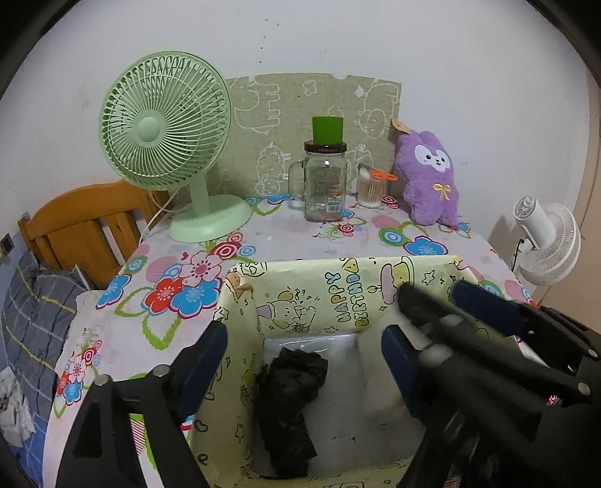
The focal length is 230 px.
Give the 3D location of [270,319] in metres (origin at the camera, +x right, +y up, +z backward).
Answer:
(-0.028, -0.049, -0.193)

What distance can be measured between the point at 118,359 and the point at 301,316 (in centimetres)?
22.6

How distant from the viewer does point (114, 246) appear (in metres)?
0.562

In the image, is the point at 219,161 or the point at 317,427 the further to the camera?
the point at 219,161

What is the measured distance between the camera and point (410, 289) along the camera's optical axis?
0.111 m

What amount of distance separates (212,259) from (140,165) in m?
0.184

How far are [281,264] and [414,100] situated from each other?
1.649 feet

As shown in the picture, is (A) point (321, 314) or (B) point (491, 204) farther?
(B) point (491, 204)

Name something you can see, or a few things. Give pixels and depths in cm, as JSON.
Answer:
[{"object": "counter", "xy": [285, 240], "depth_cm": 37.2}]

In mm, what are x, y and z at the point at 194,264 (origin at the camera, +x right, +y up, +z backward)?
(-166, -3, -328)

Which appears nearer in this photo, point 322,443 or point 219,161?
point 322,443

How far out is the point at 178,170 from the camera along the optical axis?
0.902 ft

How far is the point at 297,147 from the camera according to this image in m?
0.459

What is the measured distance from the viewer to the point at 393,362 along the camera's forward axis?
0.085m

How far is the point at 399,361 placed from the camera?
79mm

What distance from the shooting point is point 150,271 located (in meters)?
0.315

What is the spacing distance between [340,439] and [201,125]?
36.6cm

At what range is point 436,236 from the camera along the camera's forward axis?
37.9cm
